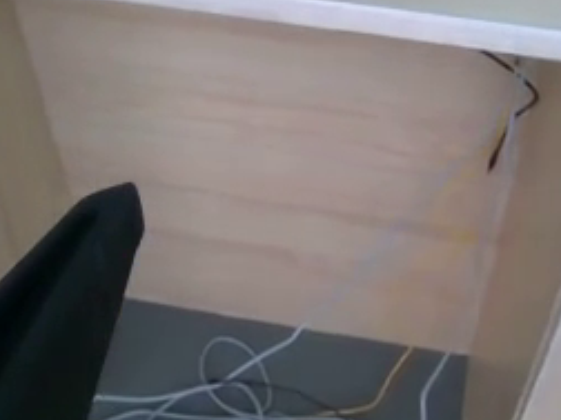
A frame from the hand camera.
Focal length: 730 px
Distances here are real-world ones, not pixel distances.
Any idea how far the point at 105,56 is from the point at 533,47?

about 77 cm

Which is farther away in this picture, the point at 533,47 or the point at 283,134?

the point at 283,134

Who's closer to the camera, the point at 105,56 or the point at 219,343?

the point at 105,56

